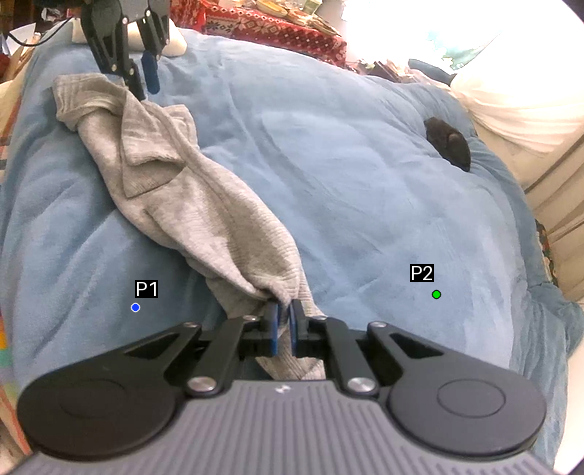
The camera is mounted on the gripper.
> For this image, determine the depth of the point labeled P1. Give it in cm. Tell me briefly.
I'd estimate 17.5 cm.
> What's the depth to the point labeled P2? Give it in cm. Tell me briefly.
It's about 31.7 cm away.
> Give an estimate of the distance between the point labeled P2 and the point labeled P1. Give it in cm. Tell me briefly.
Straight line: 33.9 cm.
